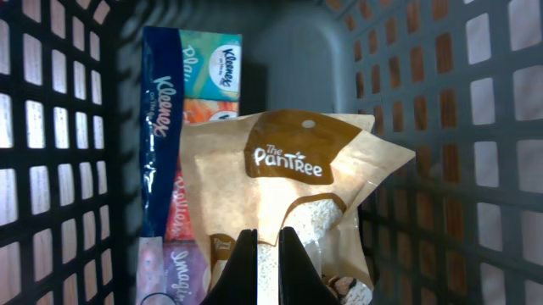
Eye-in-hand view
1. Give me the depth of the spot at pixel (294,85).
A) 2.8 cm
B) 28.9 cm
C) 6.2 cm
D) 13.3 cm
B
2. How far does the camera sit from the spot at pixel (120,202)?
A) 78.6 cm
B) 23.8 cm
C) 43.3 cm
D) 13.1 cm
B
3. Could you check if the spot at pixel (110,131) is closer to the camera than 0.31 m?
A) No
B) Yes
B
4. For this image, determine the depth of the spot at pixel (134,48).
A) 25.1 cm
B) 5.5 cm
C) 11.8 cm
A
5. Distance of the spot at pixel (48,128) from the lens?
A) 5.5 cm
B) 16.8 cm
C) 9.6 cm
B
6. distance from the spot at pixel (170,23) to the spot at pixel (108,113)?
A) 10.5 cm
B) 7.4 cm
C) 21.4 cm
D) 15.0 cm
A
